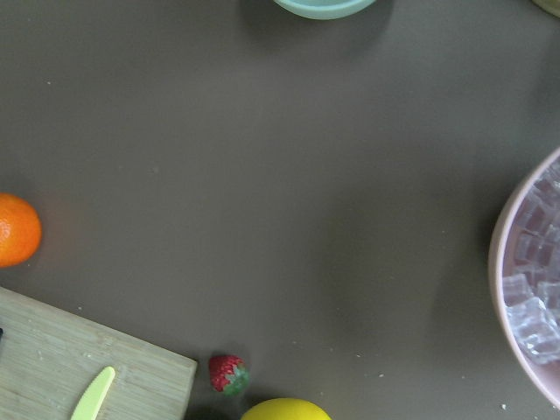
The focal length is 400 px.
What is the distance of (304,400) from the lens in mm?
356

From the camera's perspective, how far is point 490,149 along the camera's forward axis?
12.93 inches

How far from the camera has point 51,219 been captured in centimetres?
40.1

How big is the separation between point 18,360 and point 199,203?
0.773 feet

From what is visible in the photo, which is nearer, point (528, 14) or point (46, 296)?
point (528, 14)

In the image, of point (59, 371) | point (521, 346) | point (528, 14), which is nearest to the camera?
point (521, 346)

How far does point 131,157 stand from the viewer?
0.385 m

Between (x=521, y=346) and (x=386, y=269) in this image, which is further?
(x=386, y=269)

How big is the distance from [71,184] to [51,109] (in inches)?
3.05

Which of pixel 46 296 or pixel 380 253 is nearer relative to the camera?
pixel 380 253

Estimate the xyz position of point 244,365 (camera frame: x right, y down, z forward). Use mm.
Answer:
(-33, 140, 361)

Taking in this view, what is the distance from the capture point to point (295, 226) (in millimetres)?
358

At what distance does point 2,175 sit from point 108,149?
12.2cm

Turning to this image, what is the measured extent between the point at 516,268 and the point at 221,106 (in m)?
0.277

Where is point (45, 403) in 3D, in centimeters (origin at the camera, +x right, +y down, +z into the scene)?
(-22.4, 18.6, 38.3)

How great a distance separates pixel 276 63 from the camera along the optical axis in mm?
360

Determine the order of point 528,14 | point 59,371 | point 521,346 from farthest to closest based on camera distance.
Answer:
point 59,371, point 528,14, point 521,346

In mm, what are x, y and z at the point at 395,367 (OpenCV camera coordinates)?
(97, 135, 342)

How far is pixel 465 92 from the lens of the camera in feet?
1.089

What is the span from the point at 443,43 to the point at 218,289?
287 millimetres

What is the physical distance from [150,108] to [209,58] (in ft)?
0.237

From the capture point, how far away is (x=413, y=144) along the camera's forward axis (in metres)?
0.339

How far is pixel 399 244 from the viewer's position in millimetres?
342
